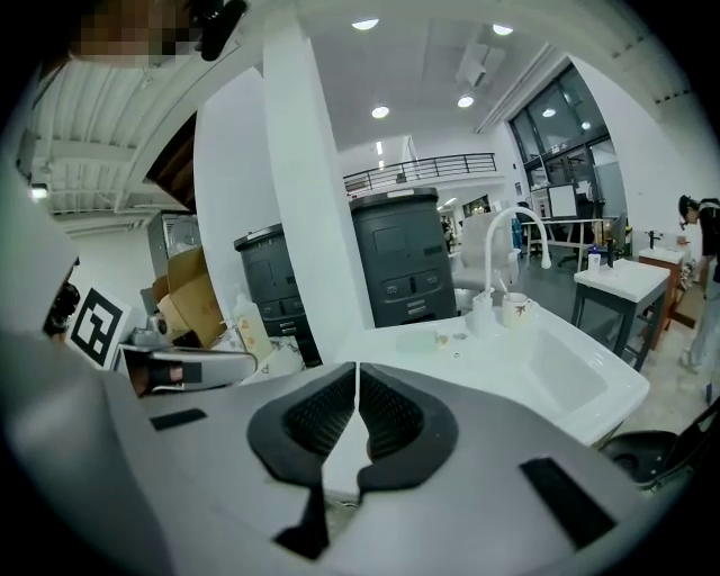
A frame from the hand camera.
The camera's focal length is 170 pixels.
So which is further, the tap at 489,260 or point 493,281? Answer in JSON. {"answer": "point 493,281"}
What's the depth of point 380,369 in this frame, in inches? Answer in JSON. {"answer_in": 4}
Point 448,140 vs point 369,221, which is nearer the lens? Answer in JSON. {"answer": "point 369,221"}
